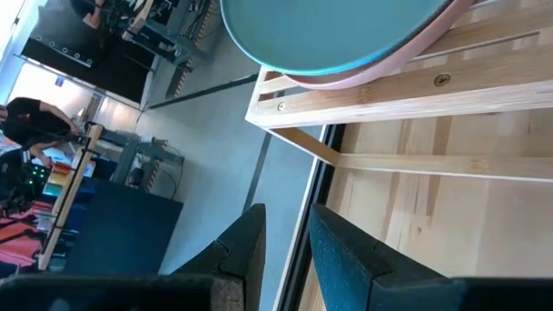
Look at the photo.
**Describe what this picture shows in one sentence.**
A black two-fingered gripper is near a light wooden rack holding teal and pink dishware, with people and robotic equipment in the background of a room with a grey floor.

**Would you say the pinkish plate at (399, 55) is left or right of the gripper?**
right

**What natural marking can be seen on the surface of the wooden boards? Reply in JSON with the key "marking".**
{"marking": "wood grain"}

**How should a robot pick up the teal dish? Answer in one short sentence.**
Grip it gently by the rim and lift it slowly clear of the wooden slats.

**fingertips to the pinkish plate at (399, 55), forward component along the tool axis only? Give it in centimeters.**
10.1 cm

